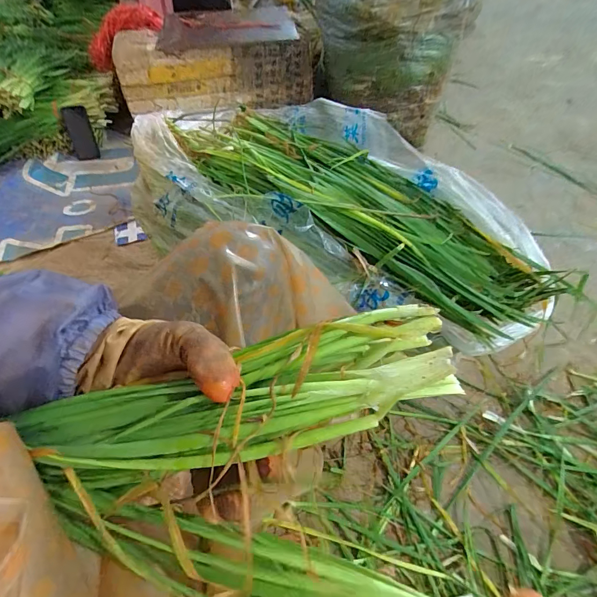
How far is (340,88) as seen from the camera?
3.600 ft

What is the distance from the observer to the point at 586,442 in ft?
2.031

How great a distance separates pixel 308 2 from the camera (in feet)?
4.579

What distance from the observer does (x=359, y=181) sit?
0.548 m

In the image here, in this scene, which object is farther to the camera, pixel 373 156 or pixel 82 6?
pixel 82 6

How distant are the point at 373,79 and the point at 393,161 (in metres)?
0.582

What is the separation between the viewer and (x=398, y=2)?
0.890 m

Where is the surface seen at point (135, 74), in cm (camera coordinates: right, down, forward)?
(-48.1, -66.0, 106.8)

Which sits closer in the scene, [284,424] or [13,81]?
[284,424]

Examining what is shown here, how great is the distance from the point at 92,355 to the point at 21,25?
1.759 m

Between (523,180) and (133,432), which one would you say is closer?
(133,432)

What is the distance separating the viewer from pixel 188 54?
3.440ft

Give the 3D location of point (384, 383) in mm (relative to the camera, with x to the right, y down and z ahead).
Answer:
(41, 41, 174)

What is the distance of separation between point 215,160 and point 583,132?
4.298 feet

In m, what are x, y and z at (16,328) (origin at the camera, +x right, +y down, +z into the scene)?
(-0.178, 0.019, 0.229)

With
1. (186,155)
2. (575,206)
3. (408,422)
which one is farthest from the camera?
(575,206)

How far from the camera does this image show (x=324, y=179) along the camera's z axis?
0.513 meters

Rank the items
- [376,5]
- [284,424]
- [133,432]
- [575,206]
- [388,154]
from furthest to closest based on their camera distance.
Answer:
[575,206]
[376,5]
[388,154]
[133,432]
[284,424]

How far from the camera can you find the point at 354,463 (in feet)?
2.008

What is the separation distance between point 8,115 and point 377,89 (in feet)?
3.457

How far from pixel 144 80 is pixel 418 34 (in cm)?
77.0

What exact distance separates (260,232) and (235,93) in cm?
107.1

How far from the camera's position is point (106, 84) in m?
1.157
